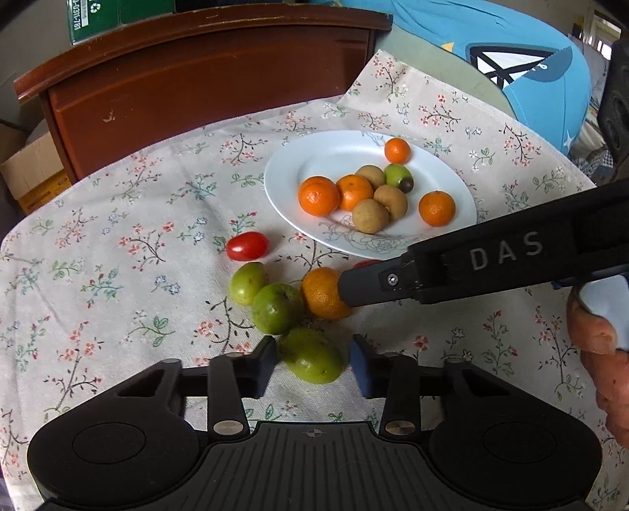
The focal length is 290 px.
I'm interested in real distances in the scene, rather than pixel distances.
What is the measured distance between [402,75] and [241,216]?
32.2 cm

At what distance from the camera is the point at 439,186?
28.1 centimetres

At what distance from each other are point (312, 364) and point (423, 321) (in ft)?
0.285

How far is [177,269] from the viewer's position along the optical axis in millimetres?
204

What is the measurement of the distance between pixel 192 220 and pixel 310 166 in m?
0.129

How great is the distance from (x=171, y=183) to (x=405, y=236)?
9.19 inches

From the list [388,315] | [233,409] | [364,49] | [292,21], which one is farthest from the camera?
[364,49]

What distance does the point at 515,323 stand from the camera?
7.41 inches

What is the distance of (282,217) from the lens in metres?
0.223

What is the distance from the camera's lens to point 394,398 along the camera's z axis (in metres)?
0.074

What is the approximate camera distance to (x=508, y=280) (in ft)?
0.215

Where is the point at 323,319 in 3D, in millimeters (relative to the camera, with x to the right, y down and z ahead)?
(5, 30, 184)

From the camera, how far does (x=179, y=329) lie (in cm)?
17.5

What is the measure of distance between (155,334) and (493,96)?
42.1 centimetres

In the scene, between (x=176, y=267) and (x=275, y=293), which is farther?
(x=176, y=267)

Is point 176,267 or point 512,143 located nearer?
point 176,267

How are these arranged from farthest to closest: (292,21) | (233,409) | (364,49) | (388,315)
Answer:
(364,49) > (292,21) > (388,315) > (233,409)

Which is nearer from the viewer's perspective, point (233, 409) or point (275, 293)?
point (233, 409)

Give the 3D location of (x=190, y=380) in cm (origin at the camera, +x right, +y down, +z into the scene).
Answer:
(-4.2, 3.6, 8.7)

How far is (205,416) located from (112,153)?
310mm

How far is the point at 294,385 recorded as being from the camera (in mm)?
159

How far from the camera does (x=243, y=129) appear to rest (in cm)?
33.1

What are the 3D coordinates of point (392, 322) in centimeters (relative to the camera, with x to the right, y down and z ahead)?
(5.0, 3.3, 18.7)
